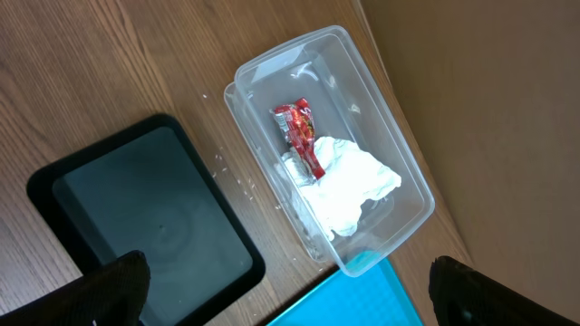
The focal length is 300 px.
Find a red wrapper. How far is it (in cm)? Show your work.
Location: (293, 114)
Opposite edges: (289, 104), (315, 176)
Size in pixels = √((315 − 289)² + (176 − 104)²) = 77 px
True size ≈ 12.4 cm
Depth = focal length × true size / size in pixels = 300 × 12.4 / 77 = 48.3 cm
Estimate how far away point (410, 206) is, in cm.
47.5
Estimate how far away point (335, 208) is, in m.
0.47
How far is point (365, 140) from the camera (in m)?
0.51
